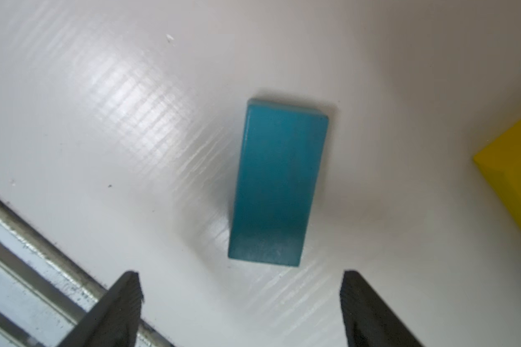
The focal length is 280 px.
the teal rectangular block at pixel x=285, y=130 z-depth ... 10.5 centimeters
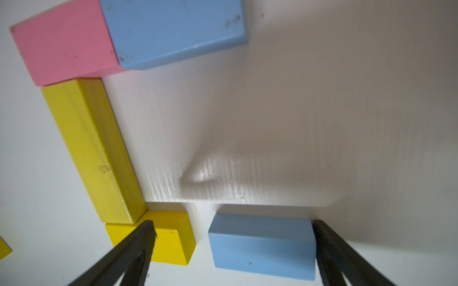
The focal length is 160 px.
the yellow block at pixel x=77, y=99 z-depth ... 8.8 centimeters
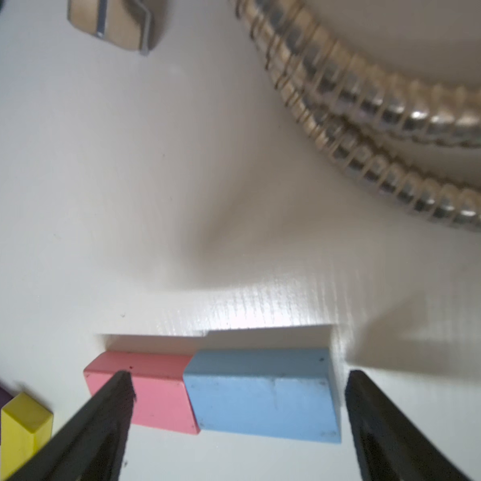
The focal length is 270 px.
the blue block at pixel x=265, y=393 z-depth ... 10.2 centimeters
